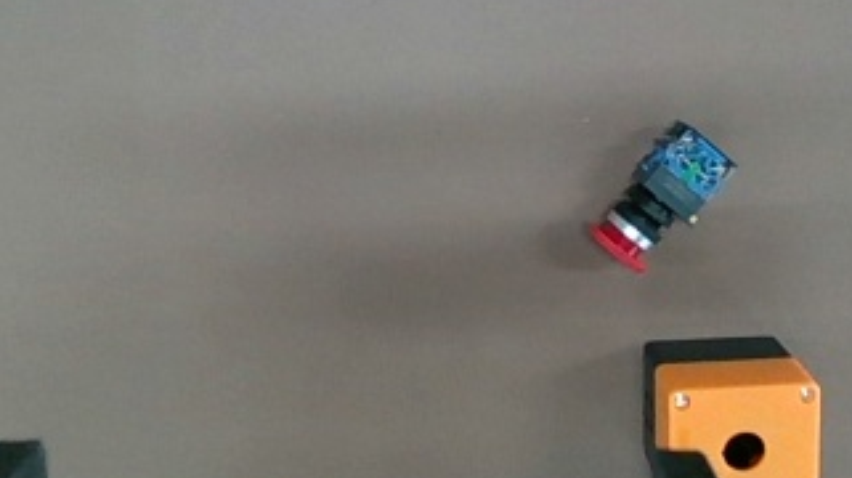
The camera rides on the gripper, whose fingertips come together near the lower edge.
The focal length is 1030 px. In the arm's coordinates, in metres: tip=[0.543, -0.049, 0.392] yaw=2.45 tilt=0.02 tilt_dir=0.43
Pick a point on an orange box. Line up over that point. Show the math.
Orange box: pixel (736, 426)
Where the gripper would land: (404, 111)
Gap right in the picture ≈ 0.167 m
Gap up in the picture ≈ -0.154 m
Picture right, in the arm's axes = (cos(yaw), sin(yaw)) = (cos(2.45), sin(2.45)) = (-0.770, 0.638)
Picture up, in the arm's axes = (-sin(yaw), cos(yaw)) = (-0.638, -0.770)
Move = gap right × picture right + gap up × picture up = 0.167 × (-0.770, 0.638) + (-0.154) × (-0.638, -0.770) = (-0.030, 0.225) m
Goal = tip + move = (0.543, -0.049) + (-0.030, 0.225) = (0.513, 0.176) m
Distance to move = √((-0.030)² + 0.225²) = 0.227 m
Already lined up (within 0.02 m)? 0.227 ≥ 0.02, so no
